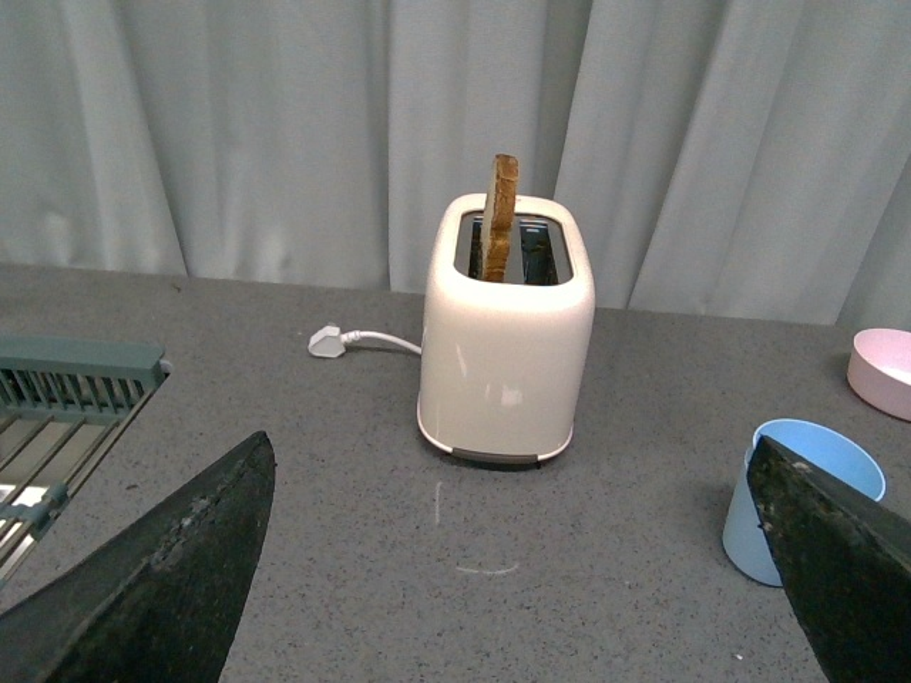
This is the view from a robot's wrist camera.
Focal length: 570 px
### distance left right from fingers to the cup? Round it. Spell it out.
twenty-five centimetres right

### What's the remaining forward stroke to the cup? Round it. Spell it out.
twenty-three centimetres

